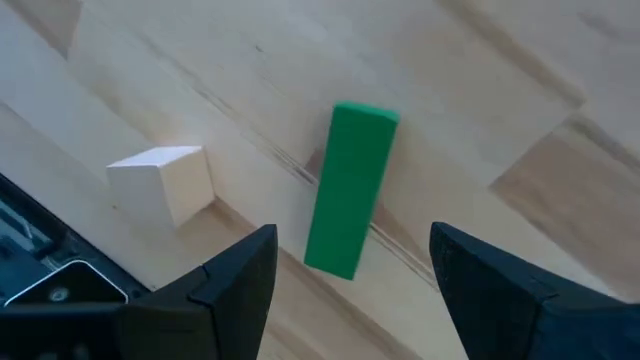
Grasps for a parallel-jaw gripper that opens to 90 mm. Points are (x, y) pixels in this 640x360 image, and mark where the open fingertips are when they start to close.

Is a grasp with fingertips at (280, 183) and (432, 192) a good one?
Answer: Yes

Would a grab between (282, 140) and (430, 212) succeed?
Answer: Yes

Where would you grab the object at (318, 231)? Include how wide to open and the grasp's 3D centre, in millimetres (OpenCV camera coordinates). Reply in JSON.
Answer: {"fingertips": [[300, 176], [402, 206]], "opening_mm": 47, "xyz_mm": [11, 4, 143]}

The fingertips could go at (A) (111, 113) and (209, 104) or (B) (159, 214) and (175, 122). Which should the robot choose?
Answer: B

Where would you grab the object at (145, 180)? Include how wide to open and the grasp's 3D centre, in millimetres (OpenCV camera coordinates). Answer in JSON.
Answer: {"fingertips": [[154, 103], [193, 247]], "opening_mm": 78, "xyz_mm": [-76, 0, 164]}

